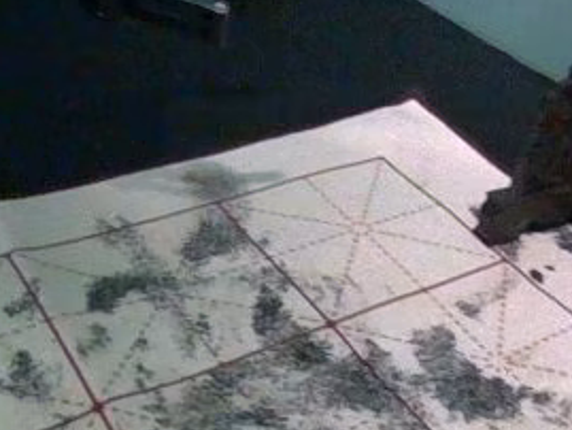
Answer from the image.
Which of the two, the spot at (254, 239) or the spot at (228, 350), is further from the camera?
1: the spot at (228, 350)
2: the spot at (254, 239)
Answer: 2
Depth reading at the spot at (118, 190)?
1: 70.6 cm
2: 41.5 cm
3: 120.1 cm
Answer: 2
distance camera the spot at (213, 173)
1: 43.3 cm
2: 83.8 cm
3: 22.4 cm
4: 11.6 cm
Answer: 1
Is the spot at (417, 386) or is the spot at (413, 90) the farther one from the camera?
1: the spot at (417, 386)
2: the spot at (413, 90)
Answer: 2
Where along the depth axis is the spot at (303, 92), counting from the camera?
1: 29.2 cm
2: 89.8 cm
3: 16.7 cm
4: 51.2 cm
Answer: 4
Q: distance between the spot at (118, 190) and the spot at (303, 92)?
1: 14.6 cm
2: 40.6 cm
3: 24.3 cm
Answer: 1
